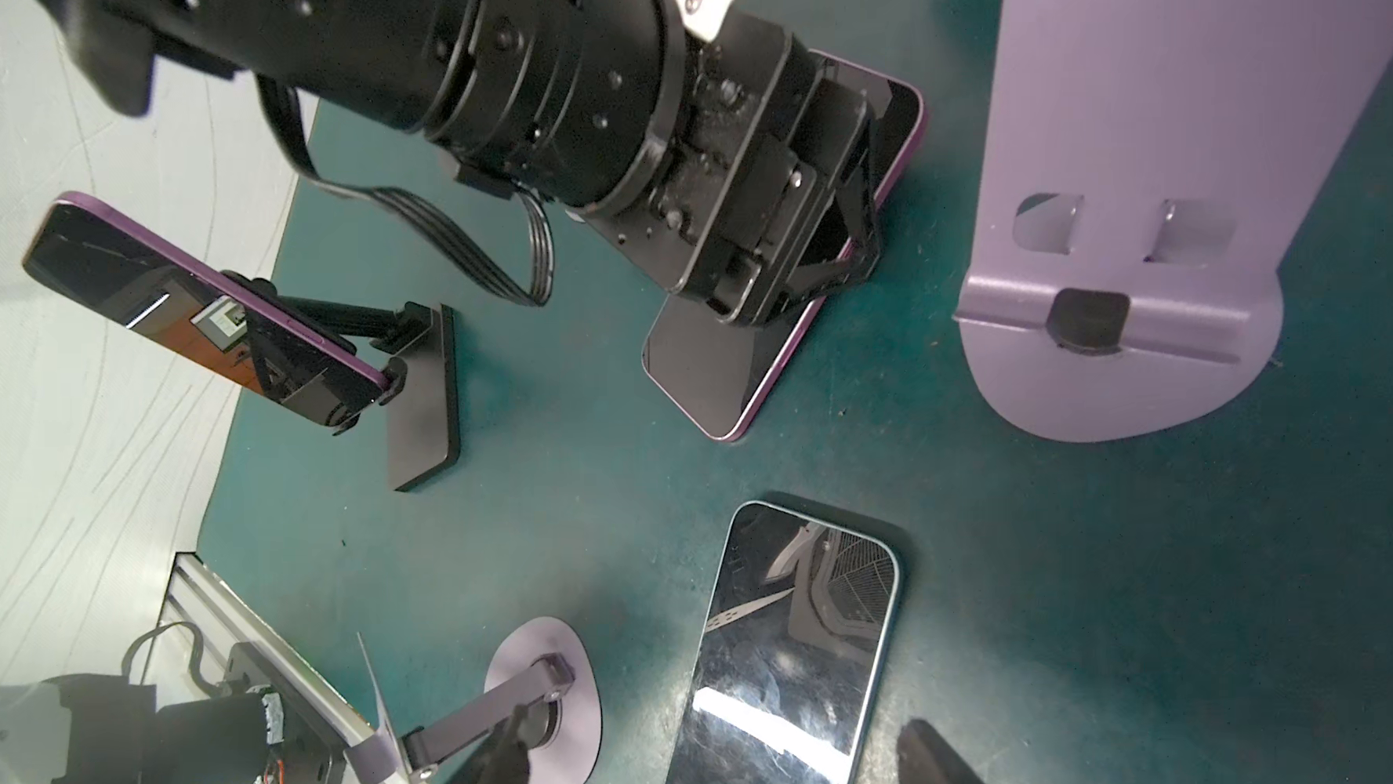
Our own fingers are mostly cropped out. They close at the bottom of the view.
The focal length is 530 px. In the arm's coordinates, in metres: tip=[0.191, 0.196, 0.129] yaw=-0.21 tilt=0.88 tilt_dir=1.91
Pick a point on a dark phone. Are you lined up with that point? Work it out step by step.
Dark phone: at (96, 256)
Going straight down, the gripper lands at: (873, 675)
Gap right in the picture ≈ -0.301 m
Gap up in the picture ≈ 0.170 m
Picture right, in the arm's axes = (cos(yaw), sin(yaw)) = (cos(-0.21), sin(-0.21)) = (0.978, -0.208)
Picture up, in the arm's axes = (-sin(yaw), cos(yaw)) = (0.208, 0.978)
Move = gap right * picture right + gap up * picture up = -0.301 * (0.978, -0.208) + 0.170 * (0.208, 0.978) = (-0.259, 0.229) m
New position = tip + move = (0.191, 0.196) + (-0.259, 0.229) = (-0.068, 0.425) m
Distance to move = sqrt((-0.259)^2 + 0.229^2) = 0.346 m
Lined up (within 0.02 m)? 0.346 >= 0.02, so no
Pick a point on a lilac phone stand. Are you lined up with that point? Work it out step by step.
Lilac phone stand: at (1173, 119)
Going straight down, the gripper lands at: (873, 675)
Gap right in the picture ≈ 0.088 m
Gap up in the picture ≈ 0.108 m
Picture right, in the arm's axes = (cos(yaw), sin(yaw)) = (cos(-0.21), sin(-0.21)) = (0.978, -0.208)
Picture up, in the arm's axes = (-sin(yaw), cos(yaw)) = (0.208, 0.978)
Move = gap right * picture right + gap up * picture up = 0.088 * (0.978, -0.208) + 0.108 * (0.208, 0.978) = (0.109, 0.087) m
New position = tip + move = (0.191, 0.196) + (0.109, 0.087) = (0.300, 0.283) m
Distance to move = sqrt(0.109^2 + 0.087^2) = 0.139 m
Lined up (within 0.02 m)? 0.139 >= 0.02, so no
